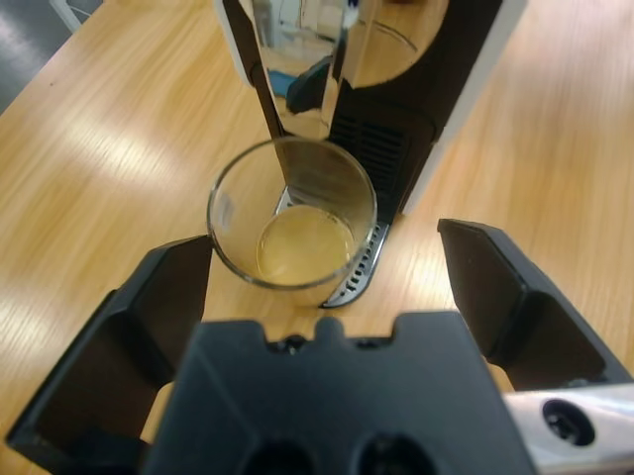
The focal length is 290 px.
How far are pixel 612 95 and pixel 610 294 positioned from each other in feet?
0.655

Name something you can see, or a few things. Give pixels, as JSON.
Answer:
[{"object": "coffee", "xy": [304, 244]}, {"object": "black slotted drip tray", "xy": [359, 272]}, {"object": "glass tumbler", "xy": [294, 223]}]

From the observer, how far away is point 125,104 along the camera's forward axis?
10.98 inches

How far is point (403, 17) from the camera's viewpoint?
0.076 meters

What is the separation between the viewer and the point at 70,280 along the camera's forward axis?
228 mm

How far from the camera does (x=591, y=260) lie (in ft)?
0.724

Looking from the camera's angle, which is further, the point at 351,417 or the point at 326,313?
the point at 326,313

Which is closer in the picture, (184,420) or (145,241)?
(184,420)

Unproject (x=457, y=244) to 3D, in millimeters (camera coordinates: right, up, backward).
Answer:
(48, 4, -107)

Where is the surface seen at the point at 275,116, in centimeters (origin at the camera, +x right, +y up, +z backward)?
(-2.5, 7.3, -15.2)

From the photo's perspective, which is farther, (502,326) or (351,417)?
(502,326)

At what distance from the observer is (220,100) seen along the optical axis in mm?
277

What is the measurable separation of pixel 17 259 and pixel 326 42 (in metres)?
0.304

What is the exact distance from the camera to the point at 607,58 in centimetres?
28.2

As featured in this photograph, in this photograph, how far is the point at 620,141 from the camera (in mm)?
252

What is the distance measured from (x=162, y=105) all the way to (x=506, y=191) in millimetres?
317

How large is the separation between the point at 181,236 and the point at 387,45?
0.208 metres

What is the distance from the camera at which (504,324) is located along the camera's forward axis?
0.079 m
